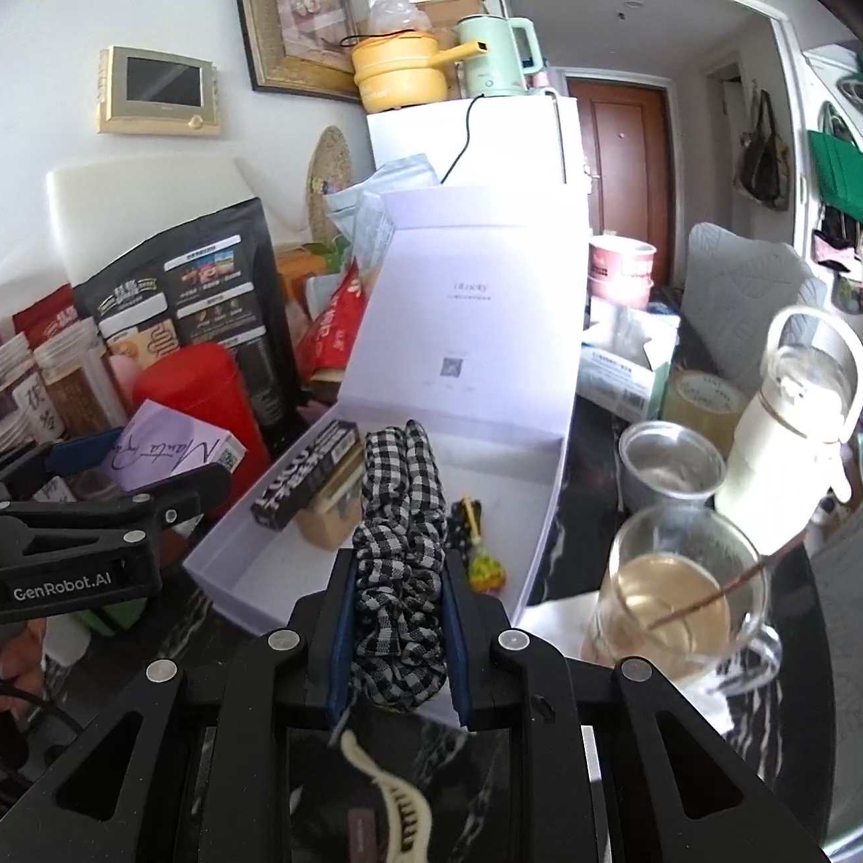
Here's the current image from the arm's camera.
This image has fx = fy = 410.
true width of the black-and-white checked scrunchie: 23 millimeters.
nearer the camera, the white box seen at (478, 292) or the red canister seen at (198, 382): The red canister.
